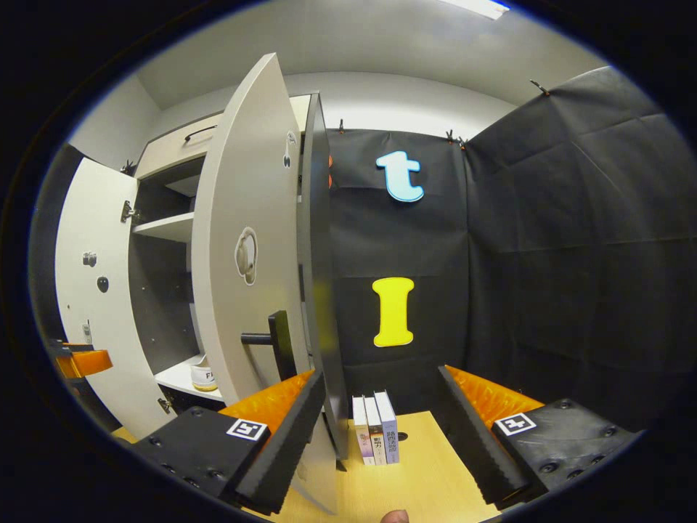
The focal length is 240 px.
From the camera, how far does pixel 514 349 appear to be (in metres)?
0.639

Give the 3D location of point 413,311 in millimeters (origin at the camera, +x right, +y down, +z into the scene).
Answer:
(267, 235, 916)

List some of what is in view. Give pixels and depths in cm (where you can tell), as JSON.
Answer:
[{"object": "bench", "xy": [418, 472]}, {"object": "books", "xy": [375, 428], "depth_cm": 41.1}]

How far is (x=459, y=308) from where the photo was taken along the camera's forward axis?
0.924 meters

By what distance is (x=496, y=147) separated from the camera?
2.450ft

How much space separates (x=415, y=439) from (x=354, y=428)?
21.2cm

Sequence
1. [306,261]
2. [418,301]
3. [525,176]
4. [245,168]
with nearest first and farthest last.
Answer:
1. [245,168]
2. [306,261]
3. [525,176]
4. [418,301]

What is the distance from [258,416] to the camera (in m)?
0.080

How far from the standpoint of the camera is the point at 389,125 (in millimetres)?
1033

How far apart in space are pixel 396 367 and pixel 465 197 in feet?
3.112

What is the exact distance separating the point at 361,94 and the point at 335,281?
48.70 inches

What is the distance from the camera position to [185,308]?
0.643m

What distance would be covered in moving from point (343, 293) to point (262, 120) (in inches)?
30.65

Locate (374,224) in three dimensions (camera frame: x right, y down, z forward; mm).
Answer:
(104, -171, 938)

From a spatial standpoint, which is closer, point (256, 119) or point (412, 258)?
point (256, 119)

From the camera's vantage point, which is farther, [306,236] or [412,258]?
[412,258]

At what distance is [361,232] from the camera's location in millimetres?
933

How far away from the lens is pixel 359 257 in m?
0.924
